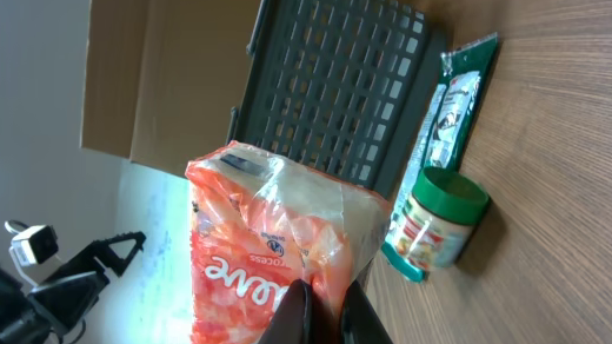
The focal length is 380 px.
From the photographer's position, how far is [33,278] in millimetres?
500

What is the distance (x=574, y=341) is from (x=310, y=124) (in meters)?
0.435

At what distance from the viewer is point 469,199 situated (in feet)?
1.065

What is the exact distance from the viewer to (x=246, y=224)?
0.294ft

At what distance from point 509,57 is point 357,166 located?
11.67 inches

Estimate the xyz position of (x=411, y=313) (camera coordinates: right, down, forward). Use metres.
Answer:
(0.124, 0.165, 0.444)

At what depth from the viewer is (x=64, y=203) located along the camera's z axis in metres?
2.242

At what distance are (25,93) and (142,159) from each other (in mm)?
1385

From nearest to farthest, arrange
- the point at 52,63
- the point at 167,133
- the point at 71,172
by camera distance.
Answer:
the point at 167,133 < the point at 52,63 < the point at 71,172

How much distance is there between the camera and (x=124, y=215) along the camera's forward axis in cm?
223.7

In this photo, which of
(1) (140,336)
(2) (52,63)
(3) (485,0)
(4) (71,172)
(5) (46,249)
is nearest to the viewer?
(3) (485,0)

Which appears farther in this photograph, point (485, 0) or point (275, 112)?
point (275, 112)

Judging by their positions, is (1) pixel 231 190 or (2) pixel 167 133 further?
(2) pixel 167 133

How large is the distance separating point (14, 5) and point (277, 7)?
1908 millimetres

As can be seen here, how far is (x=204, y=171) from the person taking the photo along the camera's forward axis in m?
0.094

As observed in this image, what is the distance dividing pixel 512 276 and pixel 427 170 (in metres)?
0.117

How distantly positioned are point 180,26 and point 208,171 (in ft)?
3.056

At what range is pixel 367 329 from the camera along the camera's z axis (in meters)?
0.068

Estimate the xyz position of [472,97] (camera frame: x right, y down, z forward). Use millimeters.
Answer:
(186, -83, 412)

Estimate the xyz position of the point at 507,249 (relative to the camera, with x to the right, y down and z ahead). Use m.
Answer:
(0.165, 0.063, 0.303)

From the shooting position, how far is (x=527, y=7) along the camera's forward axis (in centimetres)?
36.4

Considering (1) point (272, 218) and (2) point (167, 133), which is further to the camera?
(2) point (167, 133)

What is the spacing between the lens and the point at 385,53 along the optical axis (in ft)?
1.831
